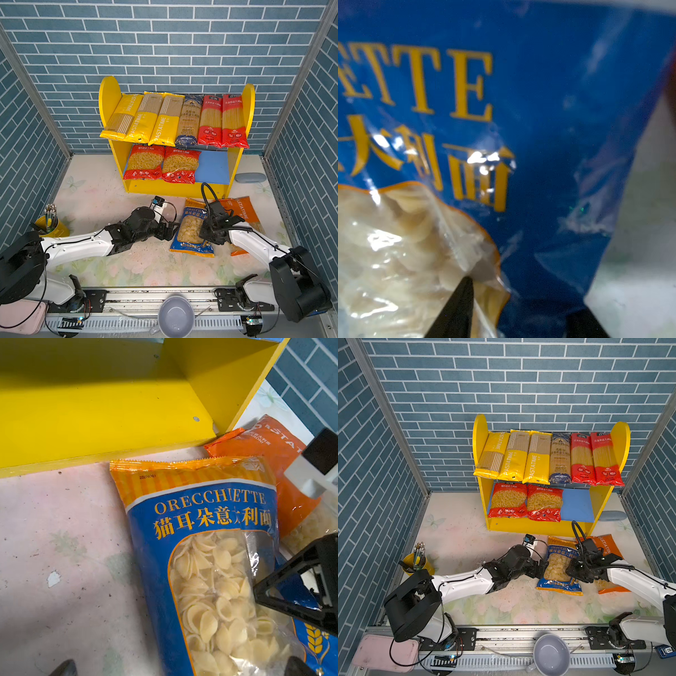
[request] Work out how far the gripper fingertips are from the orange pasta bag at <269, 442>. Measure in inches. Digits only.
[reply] 11.9
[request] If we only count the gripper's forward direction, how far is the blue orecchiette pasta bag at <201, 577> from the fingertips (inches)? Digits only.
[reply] 3.6
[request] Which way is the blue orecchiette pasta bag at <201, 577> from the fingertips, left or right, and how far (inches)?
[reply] 0.8 to the right
